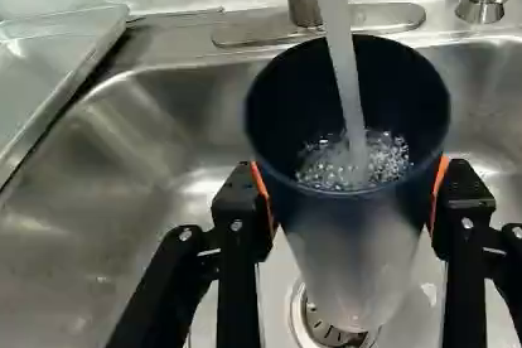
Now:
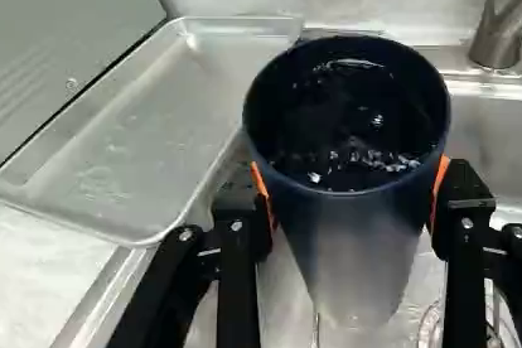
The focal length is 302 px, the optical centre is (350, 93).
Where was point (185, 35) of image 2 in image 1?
[6, 41]
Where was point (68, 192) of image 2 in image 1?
out of view
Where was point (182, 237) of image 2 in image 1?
on the gripper
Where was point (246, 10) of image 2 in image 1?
[72, 5]
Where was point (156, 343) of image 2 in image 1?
on the gripper
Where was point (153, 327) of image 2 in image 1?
on the gripper
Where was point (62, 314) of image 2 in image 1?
out of view
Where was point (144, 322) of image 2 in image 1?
on the gripper
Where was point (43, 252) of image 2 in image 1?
out of view
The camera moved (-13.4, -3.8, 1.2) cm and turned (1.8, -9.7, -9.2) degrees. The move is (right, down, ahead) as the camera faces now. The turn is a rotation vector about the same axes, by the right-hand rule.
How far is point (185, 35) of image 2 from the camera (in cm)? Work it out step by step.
In image 1: (6, 41)
Lens distortion: too large to triangulate
Estimated depth ≈ 49.0 cm
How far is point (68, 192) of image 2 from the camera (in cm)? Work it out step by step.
In image 1: out of view, so can't triangulate
Estimated depth ≈ 29.7 cm
